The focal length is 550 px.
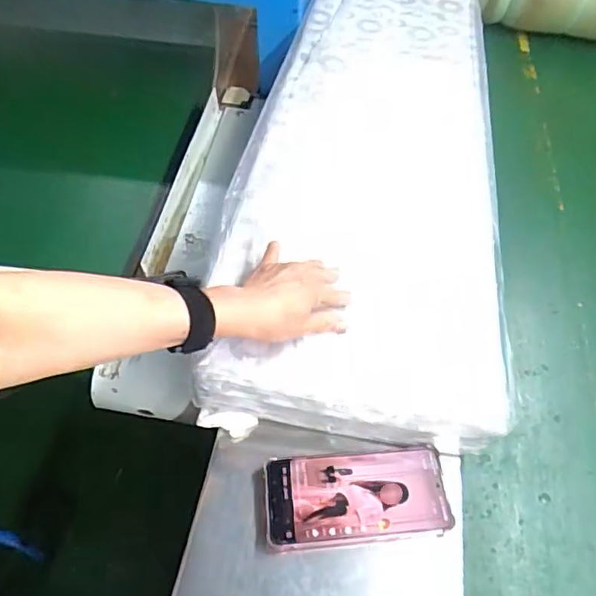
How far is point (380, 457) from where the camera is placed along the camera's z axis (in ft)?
1.647

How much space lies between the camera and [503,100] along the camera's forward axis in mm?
1220

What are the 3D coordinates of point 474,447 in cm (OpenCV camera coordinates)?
(16.8, 14.3, 51.1)

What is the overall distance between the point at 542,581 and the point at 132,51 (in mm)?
1119

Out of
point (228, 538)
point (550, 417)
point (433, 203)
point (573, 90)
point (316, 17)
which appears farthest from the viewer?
point (573, 90)

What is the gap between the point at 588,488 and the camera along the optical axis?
53.6 cm

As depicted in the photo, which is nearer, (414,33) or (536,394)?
(536,394)

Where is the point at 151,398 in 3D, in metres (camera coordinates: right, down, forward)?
(-0.170, 0.117, 0.645)

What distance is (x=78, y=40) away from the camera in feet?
3.663

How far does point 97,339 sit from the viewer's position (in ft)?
1.248

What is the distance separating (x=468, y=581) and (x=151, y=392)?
0.390 metres

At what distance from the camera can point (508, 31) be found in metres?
1.168

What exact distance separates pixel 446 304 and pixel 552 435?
0.180 m

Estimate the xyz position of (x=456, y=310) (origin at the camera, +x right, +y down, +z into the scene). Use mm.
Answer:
(173, 13, 587)

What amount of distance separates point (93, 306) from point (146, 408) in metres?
0.306

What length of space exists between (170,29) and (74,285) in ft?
2.797

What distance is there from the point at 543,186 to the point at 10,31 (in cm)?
106.8

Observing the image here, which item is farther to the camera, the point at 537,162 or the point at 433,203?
the point at 537,162

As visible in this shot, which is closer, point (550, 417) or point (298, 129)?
point (550, 417)

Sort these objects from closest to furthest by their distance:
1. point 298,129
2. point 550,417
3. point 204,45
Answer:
point 550,417 → point 298,129 → point 204,45

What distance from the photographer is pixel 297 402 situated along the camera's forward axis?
0.494m

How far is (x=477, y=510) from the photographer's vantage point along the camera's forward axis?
52.0cm

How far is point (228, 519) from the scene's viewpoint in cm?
47.5
